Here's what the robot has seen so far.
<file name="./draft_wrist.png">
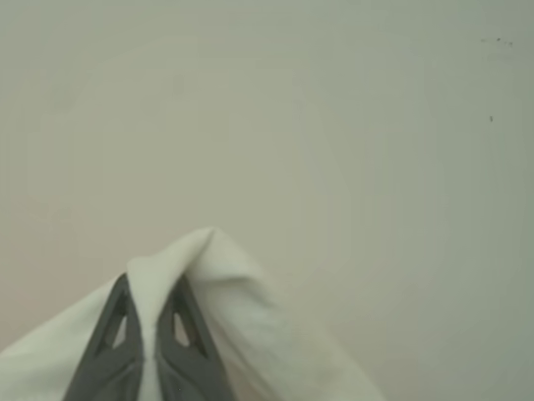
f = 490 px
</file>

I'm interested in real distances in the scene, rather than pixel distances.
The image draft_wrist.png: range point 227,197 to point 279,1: 9cm
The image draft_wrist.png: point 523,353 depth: 19cm
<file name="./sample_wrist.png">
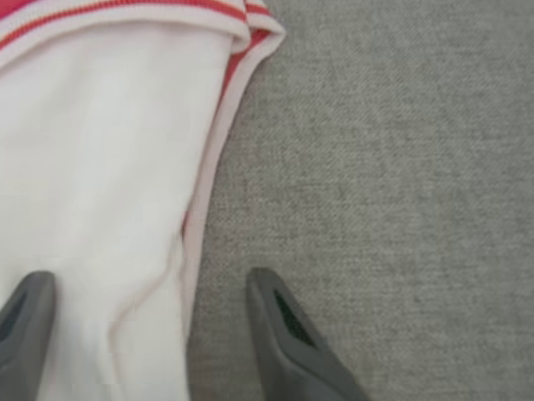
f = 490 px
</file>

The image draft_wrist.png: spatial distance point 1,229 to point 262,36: 14cm
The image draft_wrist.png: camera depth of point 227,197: 19cm
